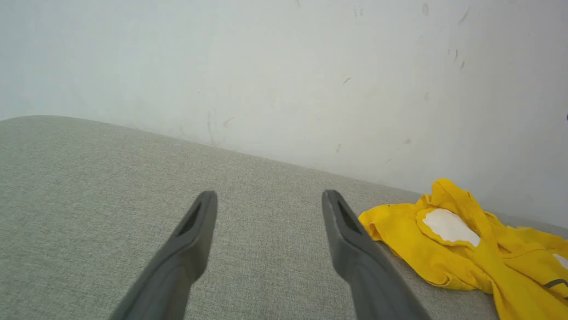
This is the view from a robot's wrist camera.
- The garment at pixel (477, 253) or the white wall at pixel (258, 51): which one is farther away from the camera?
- The white wall
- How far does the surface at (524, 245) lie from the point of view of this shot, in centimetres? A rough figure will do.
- 28 centimetres
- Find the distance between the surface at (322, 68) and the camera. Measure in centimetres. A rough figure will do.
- 47 centimetres
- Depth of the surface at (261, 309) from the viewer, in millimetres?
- 190 millimetres
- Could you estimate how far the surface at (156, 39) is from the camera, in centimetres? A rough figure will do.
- 46 centimetres
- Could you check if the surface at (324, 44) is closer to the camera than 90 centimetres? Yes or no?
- Yes
